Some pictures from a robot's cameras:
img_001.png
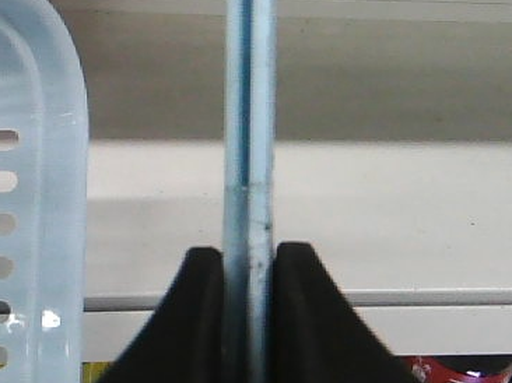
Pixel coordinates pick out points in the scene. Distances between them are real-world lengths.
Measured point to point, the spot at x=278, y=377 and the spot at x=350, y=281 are 27.4 centimeters apart.
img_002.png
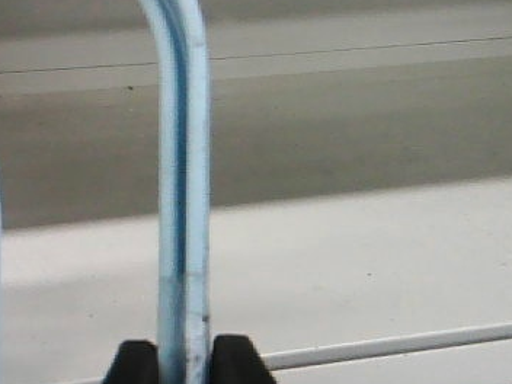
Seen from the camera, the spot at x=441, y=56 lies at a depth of 68.5 centimeters.
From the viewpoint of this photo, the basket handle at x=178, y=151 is 11.5 centimeters away.
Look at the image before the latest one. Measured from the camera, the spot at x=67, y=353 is 27.7 centimeters away.
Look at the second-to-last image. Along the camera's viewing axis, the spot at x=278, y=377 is 10.1 centimeters out.
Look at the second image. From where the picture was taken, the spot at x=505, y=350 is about 39.0 centimeters away.
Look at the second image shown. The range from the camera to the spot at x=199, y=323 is 11.5 centimeters.
